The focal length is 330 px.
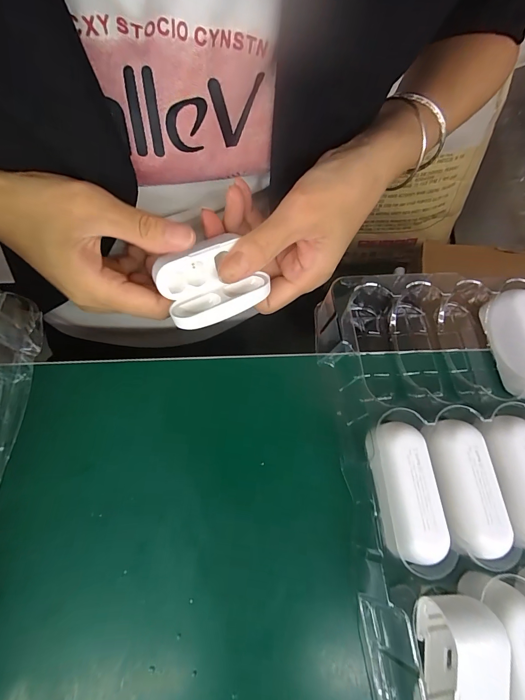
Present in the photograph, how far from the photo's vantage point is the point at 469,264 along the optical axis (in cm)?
76.9

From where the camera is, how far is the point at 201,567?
163mm

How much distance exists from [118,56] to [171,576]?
24.7cm

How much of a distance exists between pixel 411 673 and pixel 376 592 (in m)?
0.031

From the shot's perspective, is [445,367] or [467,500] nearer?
[467,500]

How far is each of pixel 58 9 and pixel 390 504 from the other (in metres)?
0.244

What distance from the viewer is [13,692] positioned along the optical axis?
0.140 meters

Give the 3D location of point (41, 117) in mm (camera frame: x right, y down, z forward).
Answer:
(-101, -106, 153)

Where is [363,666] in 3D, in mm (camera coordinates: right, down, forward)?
(46, 144, 148)

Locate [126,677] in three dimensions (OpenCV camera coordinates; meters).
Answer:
(-0.060, 0.144, 0.144)

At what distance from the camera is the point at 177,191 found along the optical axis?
249mm

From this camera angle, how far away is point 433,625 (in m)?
0.134

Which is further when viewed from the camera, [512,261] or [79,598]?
[512,261]

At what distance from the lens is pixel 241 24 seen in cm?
15.4

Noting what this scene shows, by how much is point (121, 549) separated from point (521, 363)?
238mm

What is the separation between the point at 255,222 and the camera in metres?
0.237

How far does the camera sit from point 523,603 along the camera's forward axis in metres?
0.138

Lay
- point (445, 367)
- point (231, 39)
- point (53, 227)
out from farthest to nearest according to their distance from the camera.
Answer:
point (445, 367) → point (53, 227) → point (231, 39)

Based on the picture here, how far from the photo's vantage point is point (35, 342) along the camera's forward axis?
197 millimetres

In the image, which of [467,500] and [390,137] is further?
[390,137]

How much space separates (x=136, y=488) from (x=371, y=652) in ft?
0.450

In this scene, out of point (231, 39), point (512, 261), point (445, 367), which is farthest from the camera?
point (512, 261)

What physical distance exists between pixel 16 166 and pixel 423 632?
0.301 metres
